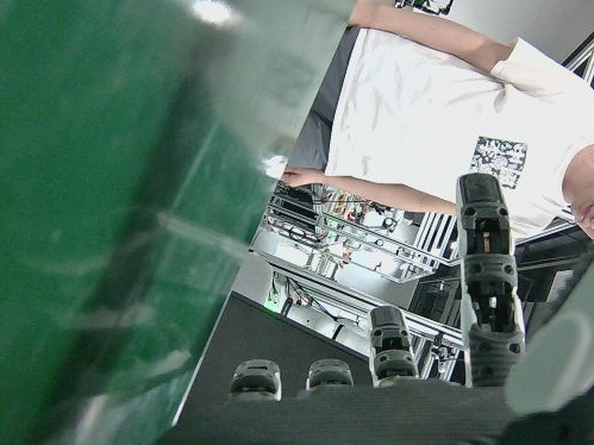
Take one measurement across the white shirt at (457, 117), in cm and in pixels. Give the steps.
Physical size ≈ 58.5 cm
Opposite edges: (344, 79), (572, 157)
Size in the image = √((572 − 344)² + (157 − 79)²) = 241 px
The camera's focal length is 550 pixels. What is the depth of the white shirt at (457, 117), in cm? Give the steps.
Depth = focal length × physical size ÷ size in the image = 550 × 58.5 ÷ 241 = 133.5 cm
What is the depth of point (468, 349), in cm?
18.7
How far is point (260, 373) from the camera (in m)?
0.20
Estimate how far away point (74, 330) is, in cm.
10.2
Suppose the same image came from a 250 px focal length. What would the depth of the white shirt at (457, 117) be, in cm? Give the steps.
Depth = focal length × physical size ÷ size in the image = 250 × 58.5 ÷ 241 = 60.7 cm
